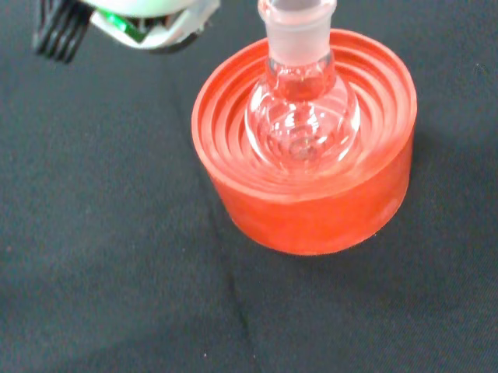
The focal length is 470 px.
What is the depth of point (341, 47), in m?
0.216
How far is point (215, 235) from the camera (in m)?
0.230
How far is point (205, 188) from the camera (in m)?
0.248
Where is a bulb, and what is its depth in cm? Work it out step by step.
Location: (303, 109)
Opposite edges: (254, 86), (349, 86)
Span in pixels = 349 - 254 = 95 px
Physical span ≈ 4.0 cm
Depth = focal length × physical span / span in pixels = 470 × 4.0 / 95 = 19.8 cm
